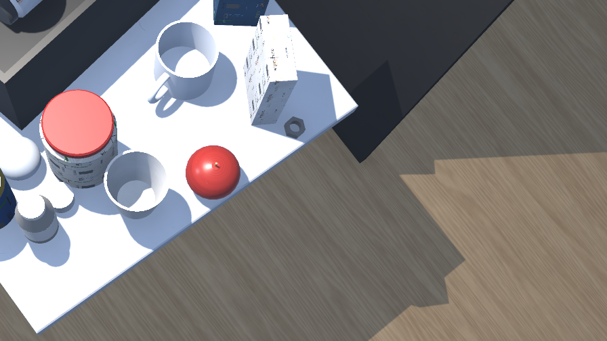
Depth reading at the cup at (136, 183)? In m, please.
~1.138 metres
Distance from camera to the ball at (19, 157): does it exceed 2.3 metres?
No
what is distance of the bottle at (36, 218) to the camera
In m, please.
~0.997 metres
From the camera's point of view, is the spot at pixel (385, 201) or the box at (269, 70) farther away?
The spot at pixel (385, 201)
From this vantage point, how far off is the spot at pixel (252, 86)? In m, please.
~1.158 metres
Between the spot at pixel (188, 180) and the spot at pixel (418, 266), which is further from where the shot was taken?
The spot at pixel (418, 266)
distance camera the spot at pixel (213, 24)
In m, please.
~1.225 metres
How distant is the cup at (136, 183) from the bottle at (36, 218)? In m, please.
~0.171 metres
